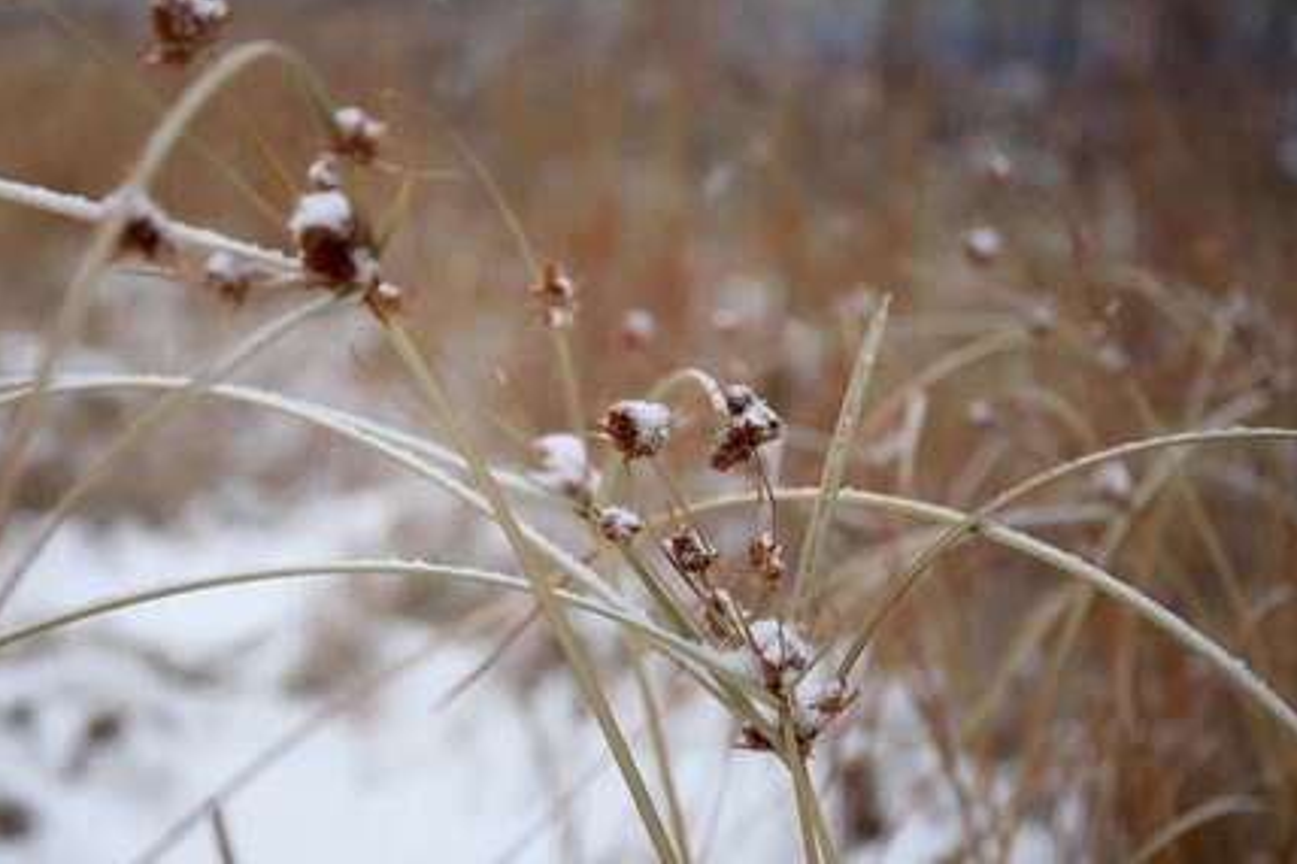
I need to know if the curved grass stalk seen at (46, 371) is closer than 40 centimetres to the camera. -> yes
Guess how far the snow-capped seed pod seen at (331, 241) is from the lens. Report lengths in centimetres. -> 21.6 centimetres
